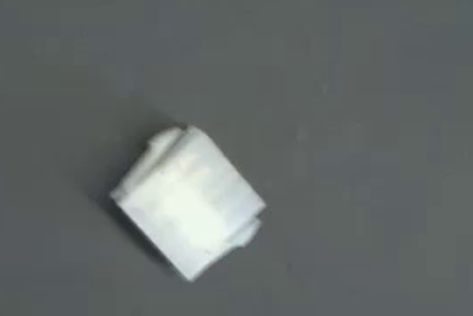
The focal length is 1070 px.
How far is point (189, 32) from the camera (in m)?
0.234
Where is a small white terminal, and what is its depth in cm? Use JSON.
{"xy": [189, 205], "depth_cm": 23.4}
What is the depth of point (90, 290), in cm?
24.8
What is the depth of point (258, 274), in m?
0.254
